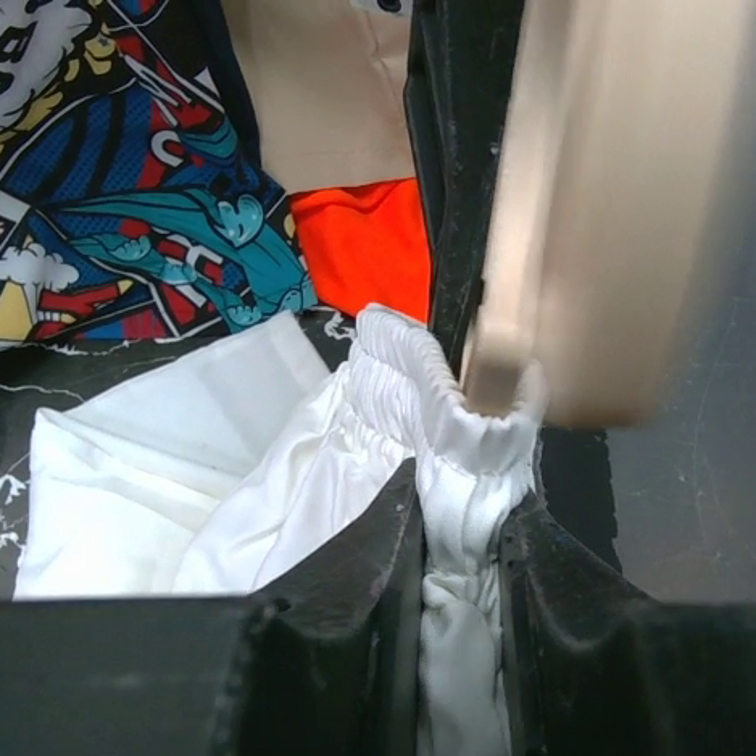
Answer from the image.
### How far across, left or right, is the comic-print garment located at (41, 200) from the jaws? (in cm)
The sideways correction needed to align the end effector with the comic-print garment located at (41, 200) is 24.4 cm to the left.

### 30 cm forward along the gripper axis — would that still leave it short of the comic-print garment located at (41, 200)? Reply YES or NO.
NO

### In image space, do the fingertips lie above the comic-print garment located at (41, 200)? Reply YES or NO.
NO.

